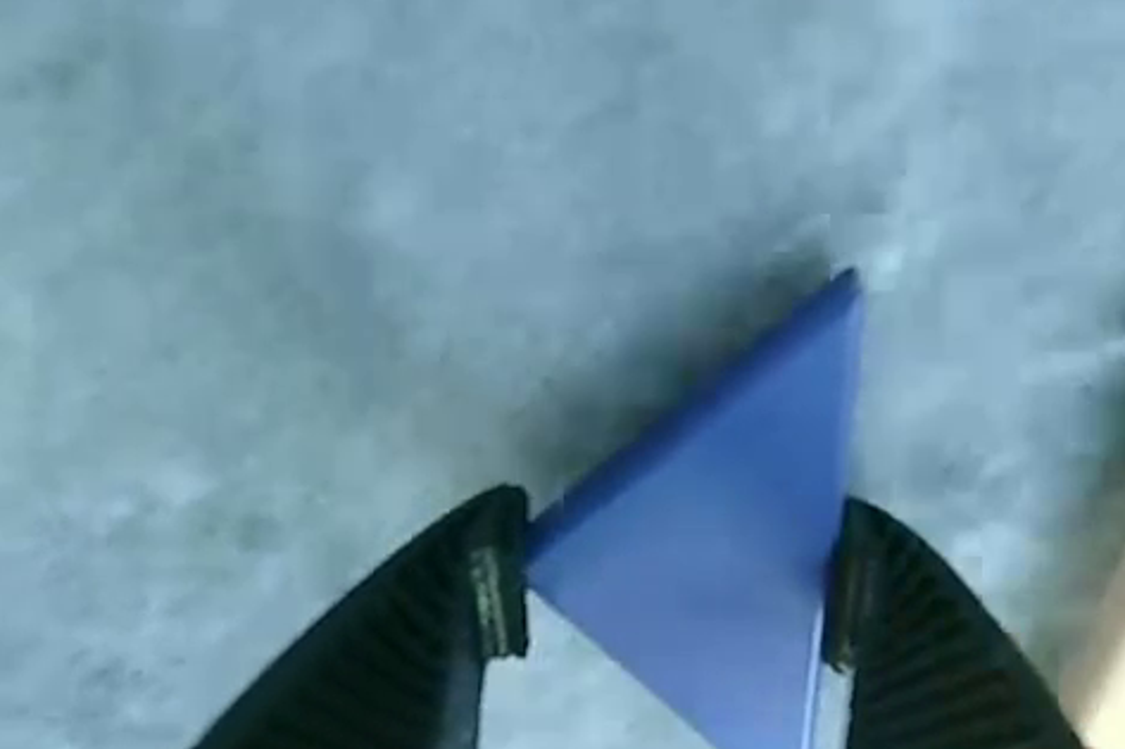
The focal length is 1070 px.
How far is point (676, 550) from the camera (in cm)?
11.0
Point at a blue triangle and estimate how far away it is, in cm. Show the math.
Position in the image: (683, 555)
Opposite edges: (556, 506), (834, 542)
Size in pixels = sqrt((834 - 556)**2 + (542 - 506)**2) = 280 px
Actual size ~ 2.9 cm
Depth = focal length * actual size / size in pixels = 1070 * 2.9 / 280 = 11.1 cm
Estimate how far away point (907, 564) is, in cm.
10.6
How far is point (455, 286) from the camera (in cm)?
11.2
